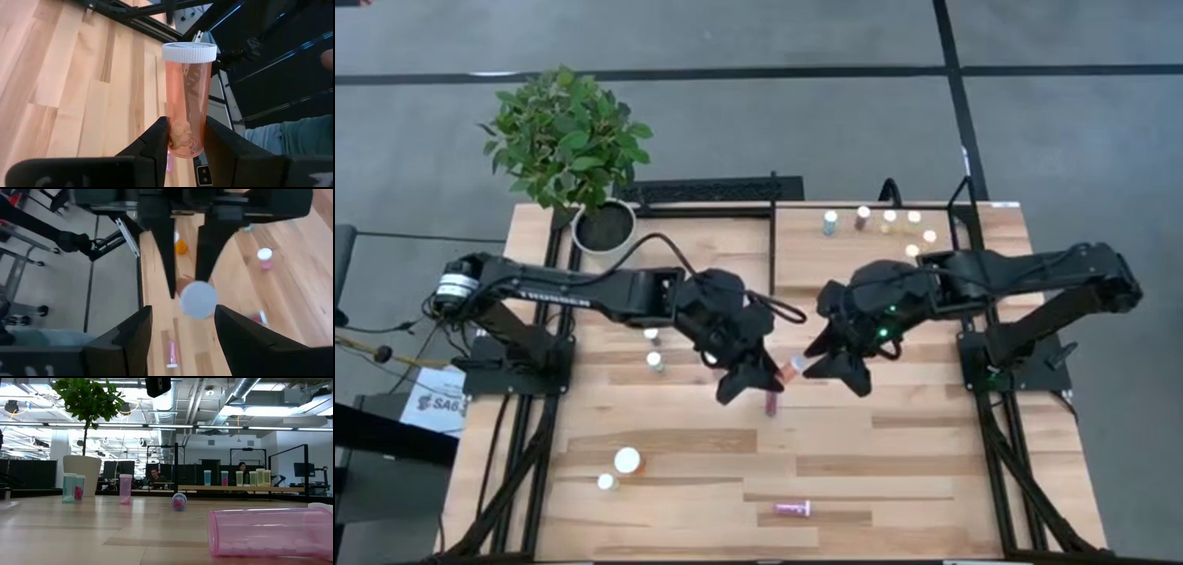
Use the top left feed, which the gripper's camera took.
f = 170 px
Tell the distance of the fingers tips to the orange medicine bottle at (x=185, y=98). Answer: 3.2 cm
